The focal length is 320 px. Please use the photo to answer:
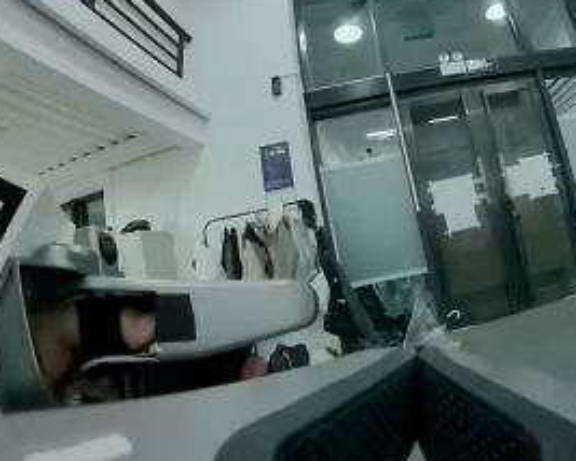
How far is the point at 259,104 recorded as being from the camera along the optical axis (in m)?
3.20

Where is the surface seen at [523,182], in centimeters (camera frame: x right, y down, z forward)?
(227.5, -44.8, 261.6)

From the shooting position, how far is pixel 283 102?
123.08 inches

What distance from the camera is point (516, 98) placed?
2623 mm

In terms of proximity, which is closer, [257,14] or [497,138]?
[497,138]

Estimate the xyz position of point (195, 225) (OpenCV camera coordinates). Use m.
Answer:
(-0.882, -0.043, 3.329)

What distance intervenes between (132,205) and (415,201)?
288.5cm

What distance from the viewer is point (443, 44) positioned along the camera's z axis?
297.4cm

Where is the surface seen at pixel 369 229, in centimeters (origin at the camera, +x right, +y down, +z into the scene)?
(78.0, -0.3, 316.0)

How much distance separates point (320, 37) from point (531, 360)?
12.540ft

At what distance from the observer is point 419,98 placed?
2.98 metres

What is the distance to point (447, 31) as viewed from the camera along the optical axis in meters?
2.96

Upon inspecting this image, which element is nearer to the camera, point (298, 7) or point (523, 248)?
point (523, 248)

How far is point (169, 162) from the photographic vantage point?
11.389 ft

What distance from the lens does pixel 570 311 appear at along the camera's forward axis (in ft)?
6.99

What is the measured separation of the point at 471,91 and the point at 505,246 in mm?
1695

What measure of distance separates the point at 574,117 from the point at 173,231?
172.56 inches

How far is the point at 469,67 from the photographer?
107.07 inches

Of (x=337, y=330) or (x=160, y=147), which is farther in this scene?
(x=160, y=147)

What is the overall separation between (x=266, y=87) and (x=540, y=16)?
11.146 feet

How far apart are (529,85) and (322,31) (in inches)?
97.71
